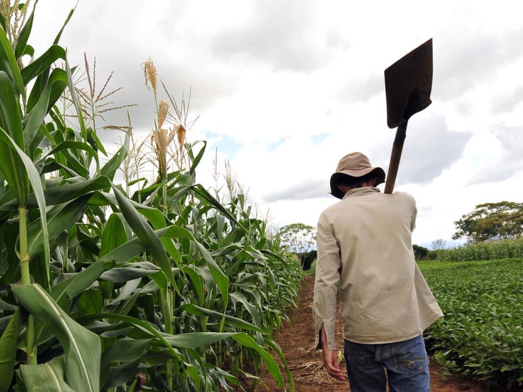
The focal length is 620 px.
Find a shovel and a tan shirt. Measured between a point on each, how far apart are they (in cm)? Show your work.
Shovel: pixel (406, 98), depth ≈ 303.1 cm
Tan shirt: pixel (371, 271), depth ≈ 283.9 cm
Gap in the image plane ≈ 84.5 cm
Depth gap = 303.1 - 283.9 = 19.2 cm
Straight-line distance = √(gap in the image plane² + depth gap²) = √(84.5² + 19.2²) = 86.7 cm
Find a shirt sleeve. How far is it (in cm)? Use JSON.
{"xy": [326, 284], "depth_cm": 286.6}
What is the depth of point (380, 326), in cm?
281.5
